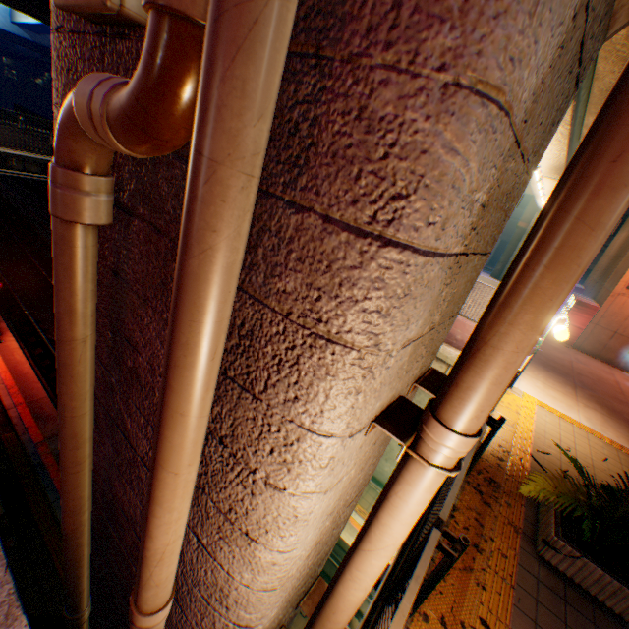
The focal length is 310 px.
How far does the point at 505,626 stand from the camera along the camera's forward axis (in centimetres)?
324

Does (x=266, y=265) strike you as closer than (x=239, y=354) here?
Yes

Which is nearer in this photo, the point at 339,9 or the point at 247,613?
the point at 339,9

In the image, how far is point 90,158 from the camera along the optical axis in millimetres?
1410

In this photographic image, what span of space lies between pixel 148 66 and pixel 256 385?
1.12 m

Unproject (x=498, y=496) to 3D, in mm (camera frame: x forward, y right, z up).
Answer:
(4828, 2829, -2799)

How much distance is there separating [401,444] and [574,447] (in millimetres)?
7784

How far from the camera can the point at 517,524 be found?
4.46 m

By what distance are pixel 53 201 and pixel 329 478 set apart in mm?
1800

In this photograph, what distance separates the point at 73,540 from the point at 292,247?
10.1 feet

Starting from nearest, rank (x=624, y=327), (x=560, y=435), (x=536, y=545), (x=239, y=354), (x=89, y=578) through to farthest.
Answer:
(x=239, y=354)
(x=89, y=578)
(x=536, y=545)
(x=560, y=435)
(x=624, y=327)

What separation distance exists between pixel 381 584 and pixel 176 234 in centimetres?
406

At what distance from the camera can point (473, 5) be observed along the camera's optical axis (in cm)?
74

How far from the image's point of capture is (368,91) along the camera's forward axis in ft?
2.84

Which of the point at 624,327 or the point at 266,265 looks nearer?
the point at 266,265

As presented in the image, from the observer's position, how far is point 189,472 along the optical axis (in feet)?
4.18

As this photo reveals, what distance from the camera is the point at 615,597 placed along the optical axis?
362 cm

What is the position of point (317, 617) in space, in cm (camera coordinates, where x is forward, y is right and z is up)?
(201, 2, -194)

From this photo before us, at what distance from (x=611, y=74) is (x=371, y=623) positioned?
9545mm

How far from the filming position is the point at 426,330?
4.72 ft

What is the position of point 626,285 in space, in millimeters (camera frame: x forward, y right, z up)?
(12883, 12782, 1188)

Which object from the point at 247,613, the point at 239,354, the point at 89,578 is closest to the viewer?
the point at 239,354

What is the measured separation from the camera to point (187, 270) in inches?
35.7
